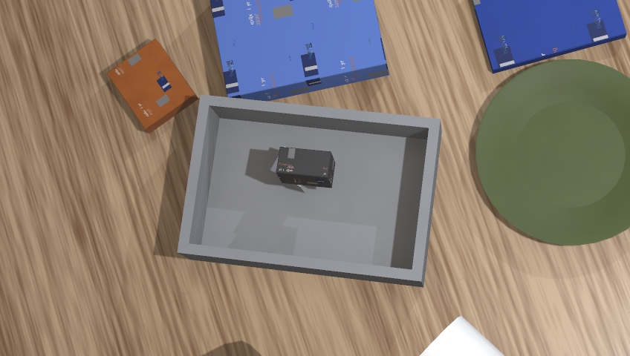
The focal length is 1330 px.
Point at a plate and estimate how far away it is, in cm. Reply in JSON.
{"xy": [559, 152], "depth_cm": 166.1}
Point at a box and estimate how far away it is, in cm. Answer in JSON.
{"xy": [152, 86], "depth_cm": 171.4}
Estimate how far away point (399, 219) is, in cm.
167.0
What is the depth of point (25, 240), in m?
1.726
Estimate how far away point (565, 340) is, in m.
1.623
